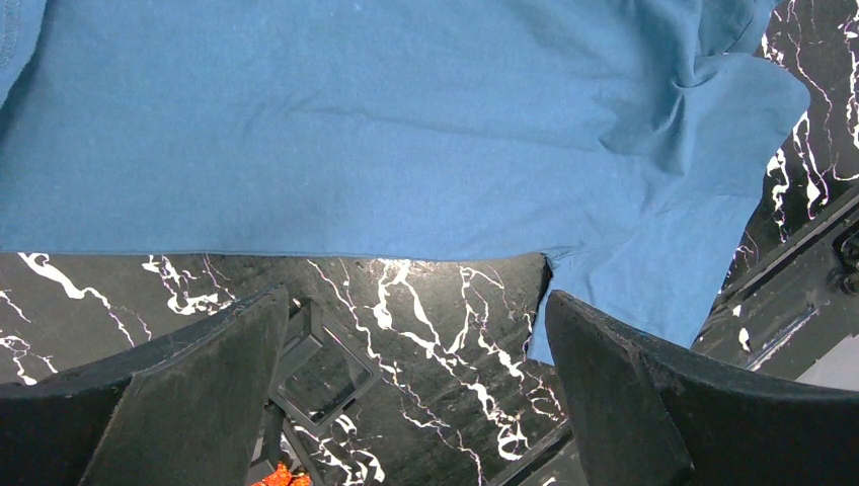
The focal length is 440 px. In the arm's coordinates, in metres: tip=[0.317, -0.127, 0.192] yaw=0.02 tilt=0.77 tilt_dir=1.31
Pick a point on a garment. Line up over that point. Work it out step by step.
Garment: pixel (395, 129)
Going straight down, the gripper lands at: (355, 239)
Offset right in the picture ~ 0.030 m
Offset up in the picture ~ 0.076 m
Picture right, in the arm's axes = (cos(yaw), sin(yaw)) = (cos(0.02), sin(0.02)) = (1.000, 0.020)
Picture up, in the arm's axes = (-sin(yaw), cos(yaw)) = (-0.020, 1.000)
Move = offset right * picture right + offset up * picture up = 0.030 * (1.000, 0.020) + 0.076 * (-0.020, 1.000) = (0.028, 0.077) m
New position = tip + move = (0.317, -0.127) + (0.028, 0.077) = (0.345, -0.050) m
Length of the move = sqrt(0.028**2 + 0.077**2) = 0.082 m
Already lined up (within 0.02 m)? 0.082 >= 0.02, so no
